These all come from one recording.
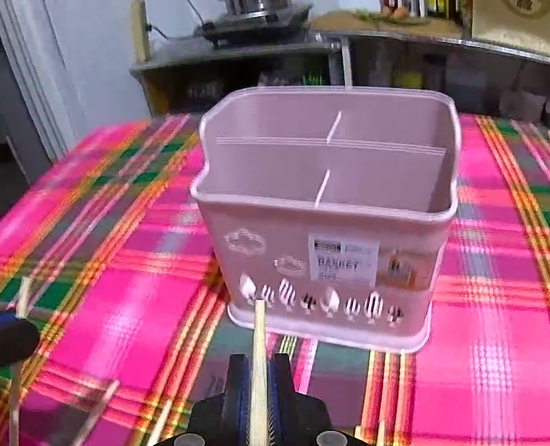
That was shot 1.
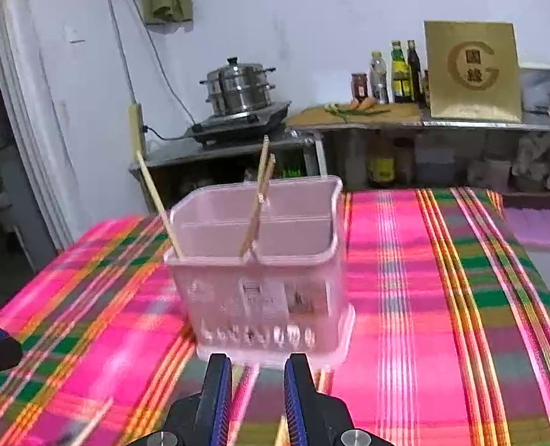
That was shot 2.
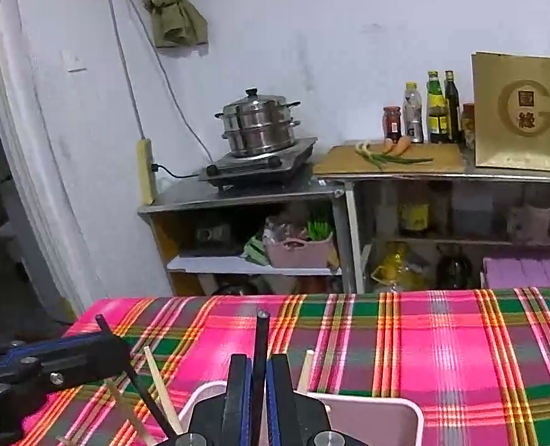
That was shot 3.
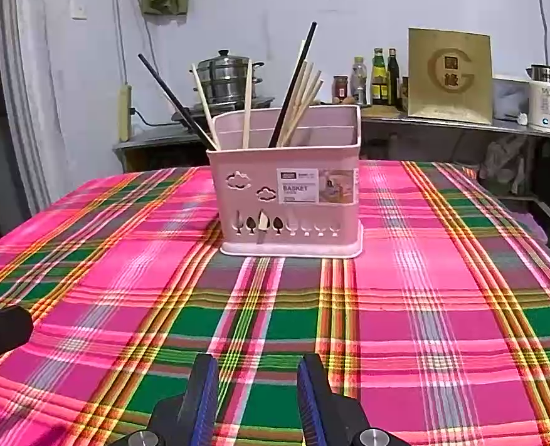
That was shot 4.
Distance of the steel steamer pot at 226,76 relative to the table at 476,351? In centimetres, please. 141.4 cm
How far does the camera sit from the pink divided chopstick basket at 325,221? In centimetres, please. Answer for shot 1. 19.5 cm
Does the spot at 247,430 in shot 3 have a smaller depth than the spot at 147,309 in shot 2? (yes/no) Yes
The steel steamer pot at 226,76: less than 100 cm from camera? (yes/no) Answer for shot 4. No
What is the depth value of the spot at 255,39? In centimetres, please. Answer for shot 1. 113.7 cm
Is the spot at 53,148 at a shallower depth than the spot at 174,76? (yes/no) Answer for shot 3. Yes
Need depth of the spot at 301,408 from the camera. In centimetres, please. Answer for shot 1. 8.8 cm
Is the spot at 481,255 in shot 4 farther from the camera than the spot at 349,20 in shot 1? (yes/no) No
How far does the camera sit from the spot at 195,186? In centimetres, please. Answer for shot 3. 140.6 cm
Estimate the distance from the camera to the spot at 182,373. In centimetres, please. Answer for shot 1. 24.6 cm
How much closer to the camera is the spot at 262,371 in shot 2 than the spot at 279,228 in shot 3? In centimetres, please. 94.1 cm
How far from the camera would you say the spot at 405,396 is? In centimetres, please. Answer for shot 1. 21.1 cm
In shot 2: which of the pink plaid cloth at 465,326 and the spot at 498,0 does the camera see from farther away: The spot at 498,0
